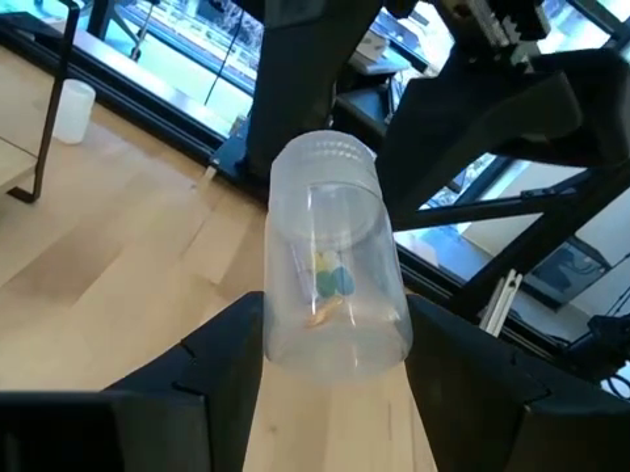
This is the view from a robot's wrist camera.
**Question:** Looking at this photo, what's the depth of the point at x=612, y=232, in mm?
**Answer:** 3193

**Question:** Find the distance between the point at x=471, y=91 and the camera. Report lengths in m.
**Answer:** 0.150

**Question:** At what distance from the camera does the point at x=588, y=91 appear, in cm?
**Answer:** 15.0

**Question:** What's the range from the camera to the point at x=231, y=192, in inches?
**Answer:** 22.1

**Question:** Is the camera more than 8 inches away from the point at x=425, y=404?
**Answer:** Nope

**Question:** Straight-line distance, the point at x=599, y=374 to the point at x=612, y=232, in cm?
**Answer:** 304.5

